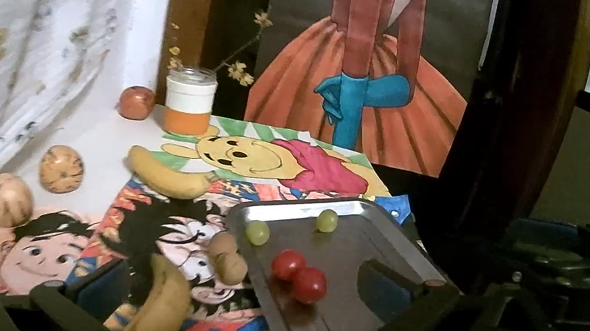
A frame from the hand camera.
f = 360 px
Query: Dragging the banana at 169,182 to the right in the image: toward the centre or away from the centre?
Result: Toward the centre
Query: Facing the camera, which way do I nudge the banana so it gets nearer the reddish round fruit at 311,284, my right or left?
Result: Left
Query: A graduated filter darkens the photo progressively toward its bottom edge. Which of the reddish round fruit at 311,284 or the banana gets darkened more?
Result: The reddish round fruit
